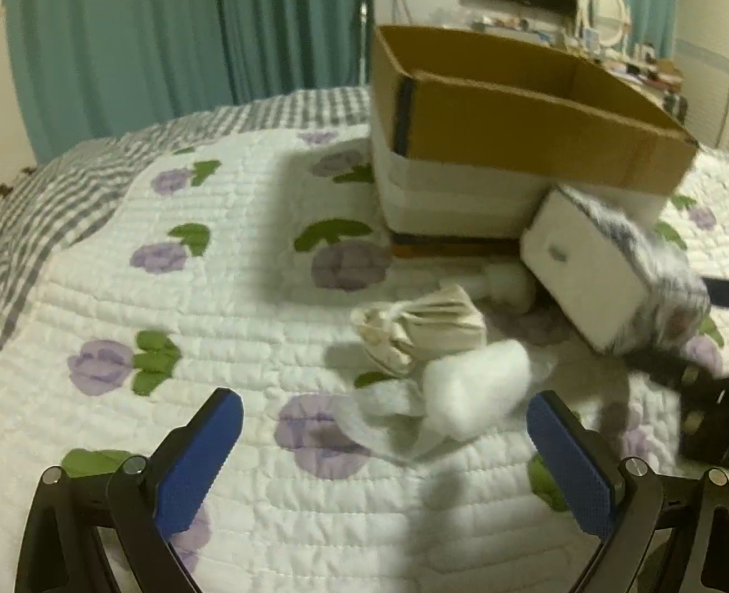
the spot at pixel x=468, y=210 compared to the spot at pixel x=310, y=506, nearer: the spot at pixel x=310, y=506
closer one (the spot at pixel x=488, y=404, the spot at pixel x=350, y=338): the spot at pixel x=488, y=404
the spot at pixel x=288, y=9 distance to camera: 56.1 inches
